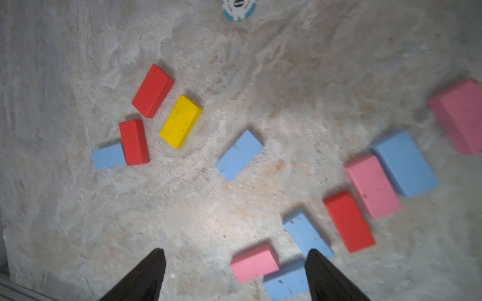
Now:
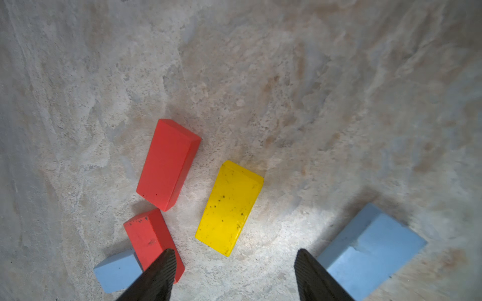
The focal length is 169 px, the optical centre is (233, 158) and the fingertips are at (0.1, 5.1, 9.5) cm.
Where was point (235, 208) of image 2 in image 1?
[183, 119]
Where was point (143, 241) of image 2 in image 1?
[128, 134]
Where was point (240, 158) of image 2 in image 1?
[193, 97]
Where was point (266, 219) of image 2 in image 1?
[200, 134]
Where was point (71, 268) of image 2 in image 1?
[72, 157]
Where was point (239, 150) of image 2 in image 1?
[193, 92]
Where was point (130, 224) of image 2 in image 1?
[123, 123]
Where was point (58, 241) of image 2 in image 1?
[68, 136]
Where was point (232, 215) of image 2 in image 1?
[181, 123]
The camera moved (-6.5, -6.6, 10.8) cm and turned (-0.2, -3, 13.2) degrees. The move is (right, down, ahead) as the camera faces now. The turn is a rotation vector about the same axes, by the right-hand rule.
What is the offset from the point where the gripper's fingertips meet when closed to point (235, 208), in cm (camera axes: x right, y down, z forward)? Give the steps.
In image 1: (183, 119)
Lens distortion: small, but non-square pixels can throw off triangulation
Depth by eye ~ 11.9 cm
Right of the camera ~ 0.1 cm
Down from the camera ~ 3.3 cm
Offset = (right, down, depth) - fingertips = (0.1, 3.3, 11.9) - (0.1, 5.1, 9.5) = (0.0, -1.8, 2.4) cm
If I closed now, would that point be between the fingertips? no
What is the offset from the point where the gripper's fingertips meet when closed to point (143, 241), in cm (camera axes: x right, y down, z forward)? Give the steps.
In image 1: (128, 134)
Lens distortion: small, but non-square pixels can throw off triangulation
Depth by eye ~ 14.8 cm
Right of the camera ~ -7.9 cm
Down from the camera ~ 6.7 cm
Offset = (right, down, depth) - fingertips = (-7.9, 6.7, 14.8) - (0.1, 5.1, 9.5) = (-8.0, 1.6, 5.3) cm
If I closed now, would that point be between the fingertips? no
